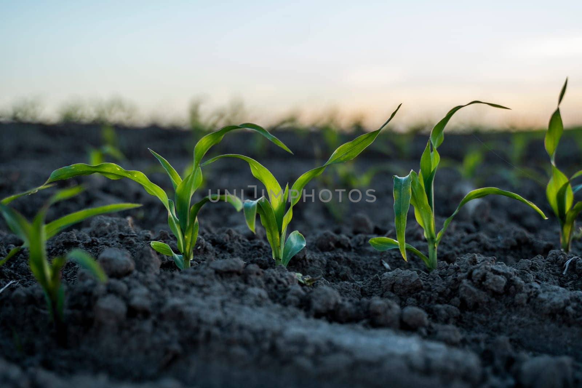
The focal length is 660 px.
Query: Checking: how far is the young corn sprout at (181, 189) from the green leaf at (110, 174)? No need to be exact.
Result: 7 centimeters
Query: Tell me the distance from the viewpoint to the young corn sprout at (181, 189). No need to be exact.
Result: 57 centimeters
